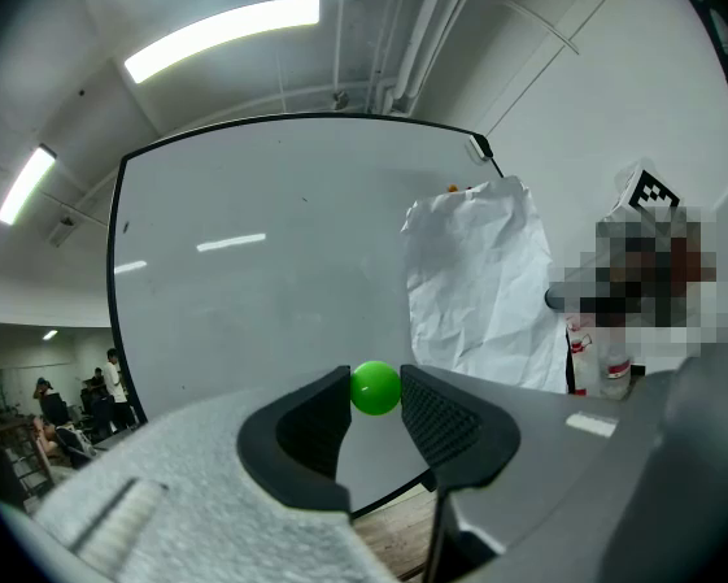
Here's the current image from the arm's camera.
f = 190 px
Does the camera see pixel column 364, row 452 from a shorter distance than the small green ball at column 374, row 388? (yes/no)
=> no
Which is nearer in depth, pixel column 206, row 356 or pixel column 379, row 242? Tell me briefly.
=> Pixel column 206, row 356.
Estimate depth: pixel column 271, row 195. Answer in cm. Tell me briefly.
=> I'd estimate 33.9 cm.
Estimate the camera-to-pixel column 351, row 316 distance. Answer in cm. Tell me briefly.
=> About 35.0 cm.
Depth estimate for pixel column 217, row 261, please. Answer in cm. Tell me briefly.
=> The camera is 29.6 cm from pixel column 217, row 261.
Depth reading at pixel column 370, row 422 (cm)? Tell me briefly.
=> Somewhere near 33.1 cm.
